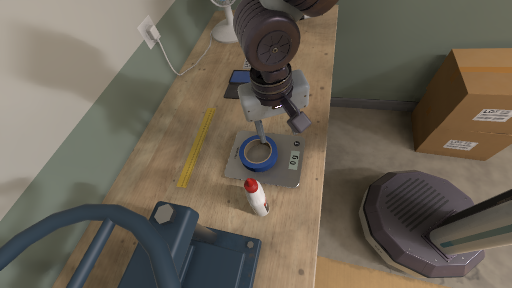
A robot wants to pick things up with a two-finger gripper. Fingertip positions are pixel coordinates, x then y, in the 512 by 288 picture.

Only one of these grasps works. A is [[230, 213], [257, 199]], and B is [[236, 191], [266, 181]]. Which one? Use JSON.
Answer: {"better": "B", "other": "misses"}

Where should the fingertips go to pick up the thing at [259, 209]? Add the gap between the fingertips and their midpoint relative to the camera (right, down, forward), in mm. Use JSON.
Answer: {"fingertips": [[236, 195], [266, 177]], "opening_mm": 73, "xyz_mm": [-9, 91, 466]}

